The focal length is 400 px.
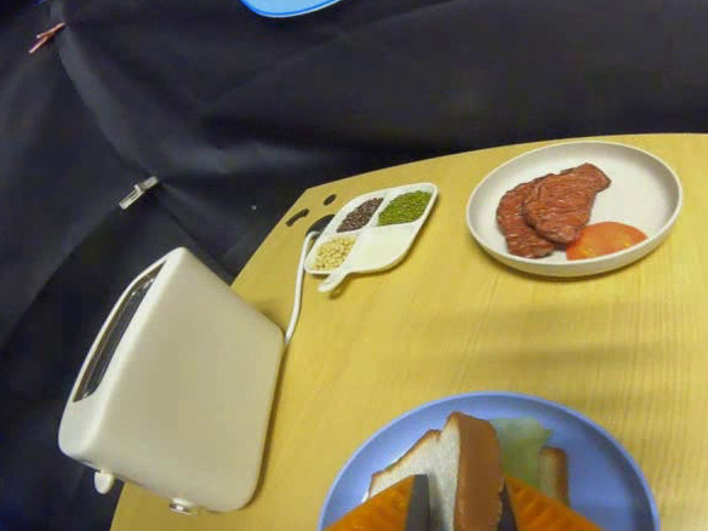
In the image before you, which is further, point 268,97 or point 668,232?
point 268,97

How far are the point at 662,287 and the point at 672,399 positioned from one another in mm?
107

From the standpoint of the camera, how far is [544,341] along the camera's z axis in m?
0.254

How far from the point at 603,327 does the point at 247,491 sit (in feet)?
1.052

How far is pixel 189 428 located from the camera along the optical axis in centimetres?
26.5

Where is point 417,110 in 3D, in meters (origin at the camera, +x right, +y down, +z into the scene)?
(0.080, -0.274, 0.565)

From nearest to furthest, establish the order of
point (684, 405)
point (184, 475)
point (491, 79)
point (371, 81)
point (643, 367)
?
point (684, 405)
point (643, 367)
point (184, 475)
point (491, 79)
point (371, 81)

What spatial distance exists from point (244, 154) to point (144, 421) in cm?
67.0

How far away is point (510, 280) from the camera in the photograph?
322 millimetres

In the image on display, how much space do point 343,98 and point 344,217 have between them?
24.2cm

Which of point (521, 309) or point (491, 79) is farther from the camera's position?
point (491, 79)

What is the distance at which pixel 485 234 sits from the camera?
1.180 ft

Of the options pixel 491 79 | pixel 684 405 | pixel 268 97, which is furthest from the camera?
pixel 268 97

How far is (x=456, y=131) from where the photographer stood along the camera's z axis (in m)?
0.564

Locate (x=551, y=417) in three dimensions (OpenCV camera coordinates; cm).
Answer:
(10.6, 9.5, 18.3)

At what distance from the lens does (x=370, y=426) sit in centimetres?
27.7

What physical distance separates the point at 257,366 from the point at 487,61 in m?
0.506

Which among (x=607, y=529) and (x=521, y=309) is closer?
(x=607, y=529)

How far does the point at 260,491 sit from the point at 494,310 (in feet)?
0.880

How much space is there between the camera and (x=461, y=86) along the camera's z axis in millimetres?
503

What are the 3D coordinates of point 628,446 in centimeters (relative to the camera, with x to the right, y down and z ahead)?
(15.0, 11.4, 16.0)

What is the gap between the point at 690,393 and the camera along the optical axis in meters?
0.160

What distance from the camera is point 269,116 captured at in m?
0.686
